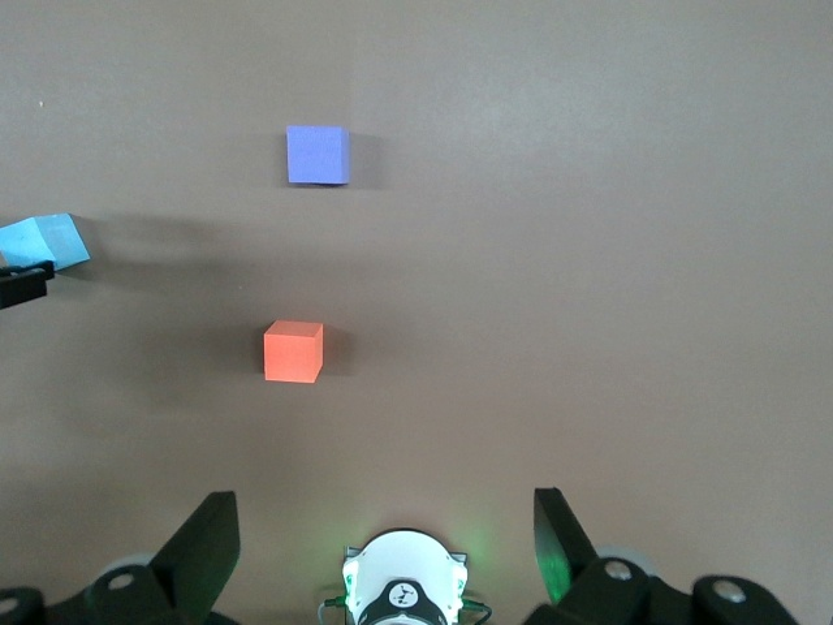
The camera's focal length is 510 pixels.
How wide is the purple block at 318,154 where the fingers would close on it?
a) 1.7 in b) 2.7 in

b) 2.7 in

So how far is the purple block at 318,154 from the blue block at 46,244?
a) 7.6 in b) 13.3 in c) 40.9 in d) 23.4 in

b) 13.3 in

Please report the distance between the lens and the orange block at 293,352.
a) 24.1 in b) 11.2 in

a) 24.1 in

